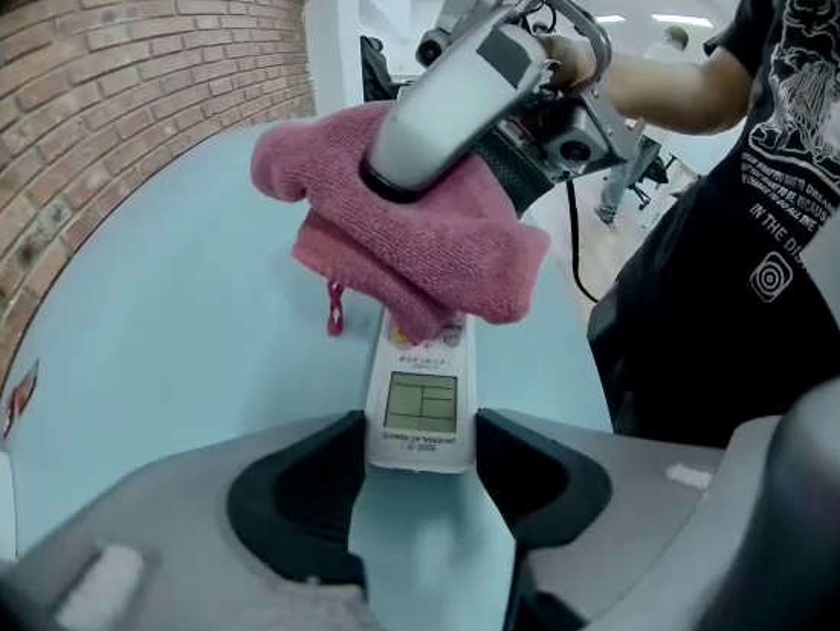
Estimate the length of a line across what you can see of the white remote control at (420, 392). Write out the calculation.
Real size: about 3.6 cm
Endpoints: (369, 391), (476, 394)
Size in pixels = sqrt((476 - 369)^2 + (394 - 391)^2) = 107 px
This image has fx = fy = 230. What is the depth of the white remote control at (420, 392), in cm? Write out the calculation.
Depth = focal length * real size / size in pixels = 230 * 3.6 / 107 = 7.7 cm
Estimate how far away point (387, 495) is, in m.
0.080
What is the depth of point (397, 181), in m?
0.081
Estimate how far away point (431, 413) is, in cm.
7.0
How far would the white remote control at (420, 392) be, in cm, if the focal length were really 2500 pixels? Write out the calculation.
Depth = focal length * real size / size in pixels = 2500 * 3.6 / 107 = 84.1 cm
